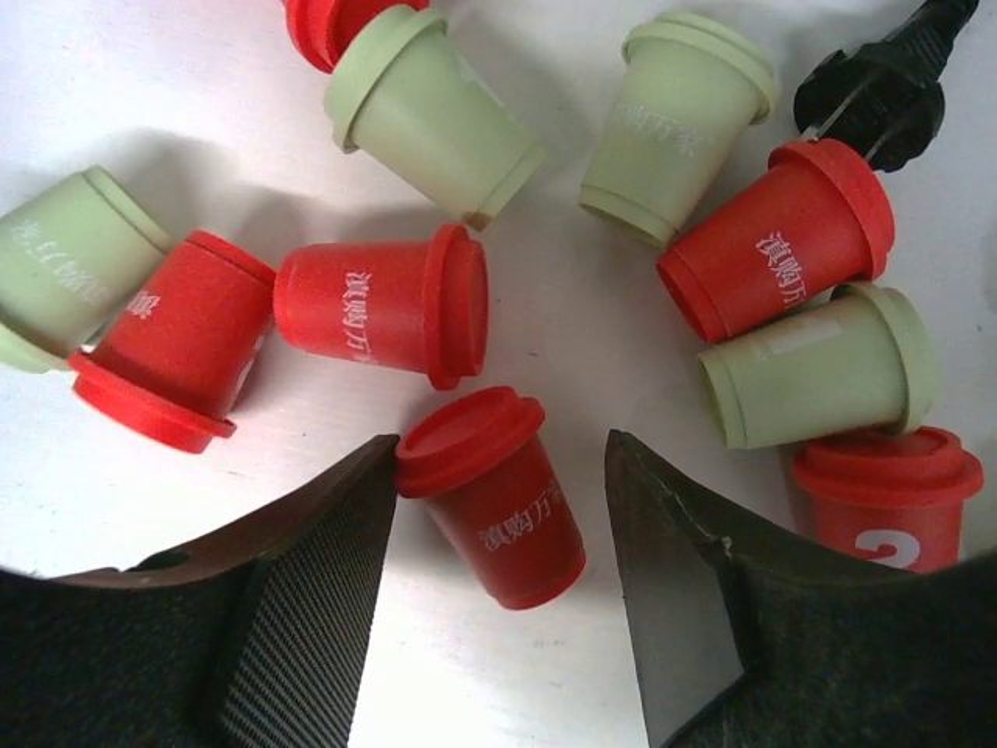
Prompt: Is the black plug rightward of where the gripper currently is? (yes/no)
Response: yes

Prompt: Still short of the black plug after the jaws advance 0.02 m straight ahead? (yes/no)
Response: yes

